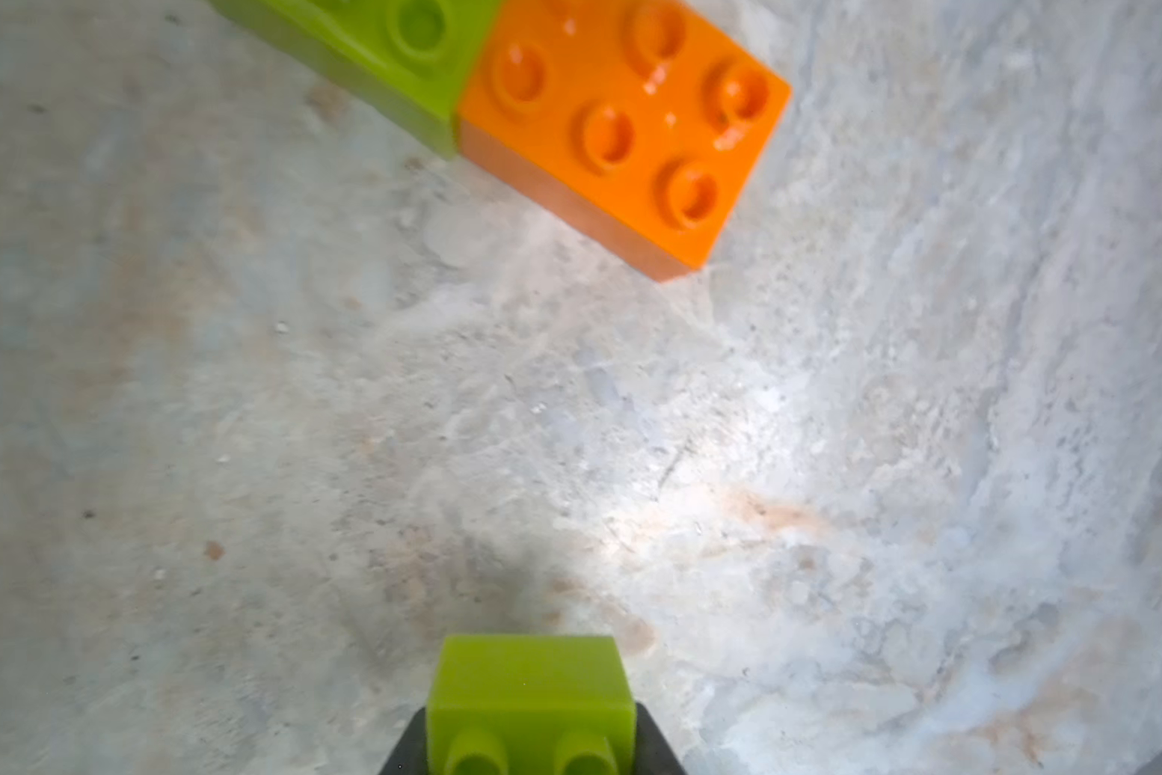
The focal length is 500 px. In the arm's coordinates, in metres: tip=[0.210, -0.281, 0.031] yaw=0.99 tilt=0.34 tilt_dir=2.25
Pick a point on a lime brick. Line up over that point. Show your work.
Lime brick: at (529, 751)
Where the gripper would land: (534, 721)
Offset right in the picture ~ -0.002 m
Offset up in the picture ~ 0.009 m (measured parallel to the ground, though from here the point appears below the landing spot)
Picture right, in the arm's axes = (cos(yaw), sin(yaw)) = (cos(0.99), sin(0.99)) = (0.549, 0.836)
Picture up, in the arm's axes = (-sin(yaw), cos(yaw)) = (-0.836, 0.549)
Move = offset right * picture right + offset up * picture up = -0.002 * (0.549, 0.836) + 0.009 * (-0.836, 0.549) = (-0.009, 0.003) m
Target = tip + move = (0.210, -0.281) + (-0.009, 0.003) = (0.201, -0.278) m
Distance to move = sqrt((-0.009)**2 + 0.003**2) = 0.009 m
Lined up to begin with (within 0.02 m)? 0.009 < 0.02, so yes
